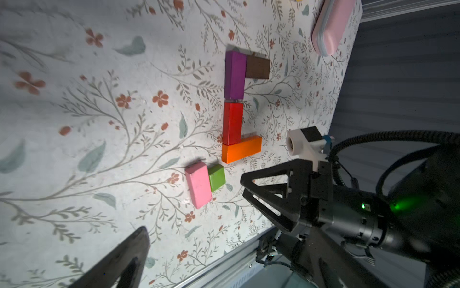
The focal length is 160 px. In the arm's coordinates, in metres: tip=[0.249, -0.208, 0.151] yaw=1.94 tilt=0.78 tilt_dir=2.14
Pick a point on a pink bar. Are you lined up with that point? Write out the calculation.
Pink bar: at (197, 175)
Going straight down, the gripper lands at: (149, 163)
Gap right in the image ≈ 0.053 m
Gap up in the image ≈ -0.030 m
Image right, in the arm's axes = (cos(yaw), sin(yaw)) = (cos(1.94), sin(1.94)) = (-0.361, 0.933)
Image up, in the arm's axes = (-sin(yaw), cos(yaw)) = (-0.933, -0.361)
Move = gap right × image right + gap up × image up = 0.053 × (-0.361, 0.933) + (-0.030) × (-0.933, -0.361) = (0.009, 0.060) m
Goal = tip + move = (0.249, -0.208) + (0.009, 0.060) = (0.258, -0.148) m
Distance to move = √(0.009² + 0.060²) = 0.061 m
Lined up (within 0.02 m)? 0.061 ≥ 0.02, so no
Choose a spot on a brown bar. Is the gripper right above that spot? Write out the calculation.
Brown bar: at (257, 65)
Going straight down, the gripper lands at: (149, 163)
Gap right in the image ≈ 0.168 m
Gap up in the image ≈ 0.105 m
Image right, in the arm's axes = (cos(yaw), sin(yaw)) = (cos(1.94), sin(1.94)) = (-0.361, 0.933)
Image up, in the arm's axes = (-sin(yaw), cos(yaw)) = (-0.933, -0.361)
Move = gap right × image right + gap up × image up = 0.168 × (-0.361, 0.933) + 0.105 × (-0.933, -0.361) = (-0.159, 0.119) m
Goal = tip + move = (0.249, -0.208) + (-0.159, 0.119) = (0.090, -0.089) m
Distance to move = √((-0.159)² + 0.119²) = 0.199 m
Lined up (within 0.02 m)? 0.199 ≥ 0.02, so no
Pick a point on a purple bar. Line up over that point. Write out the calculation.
Purple bar: at (235, 58)
Going straight down, the gripper lands at: (149, 163)
Gap right in the image ≈ 0.121 m
Gap up in the image ≈ 0.110 m
Image right, in the arm's axes = (cos(yaw), sin(yaw)) = (cos(1.94), sin(1.94)) = (-0.361, 0.933)
Image up, in the arm's axes = (-sin(yaw), cos(yaw)) = (-0.933, -0.361)
Move = gap right × image right + gap up × image up = 0.121 × (-0.361, 0.933) + 0.110 × (-0.933, -0.361) = (-0.146, 0.073) m
Goal = tip + move = (0.249, -0.208) + (-0.146, 0.073) = (0.103, -0.135) m
Distance to move = √((-0.146)² + 0.073²) = 0.163 m
Lined up before moving (within 0.02 m)? 0.163 ≥ 0.02, so no
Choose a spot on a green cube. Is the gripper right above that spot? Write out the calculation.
Green cube: at (216, 171)
Going straight down, the gripper lands at: (149, 163)
Gap right in the image ≈ 0.086 m
Gap up in the image ≈ -0.036 m
Image right, in the arm's axes = (cos(yaw), sin(yaw)) = (cos(1.94), sin(1.94)) = (-0.361, 0.933)
Image up, in the arm's axes = (-sin(yaw), cos(yaw)) = (-0.933, -0.361)
Move = gap right × image right + gap up × image up = 0.086 × (-0.361, 0.933) + (-0.036) × (-0.933, -0.361) = (0.003, 0.093) m
Goal = tip + move = (0.249, -0.208) + (0.003, 0.093) = (0.252, -0.115) m
Distance to move = √(0.003² + 0.093²) = 0.093 m
Lined up (within 0.02 m)? 0.093 ≥ 0.02, so no
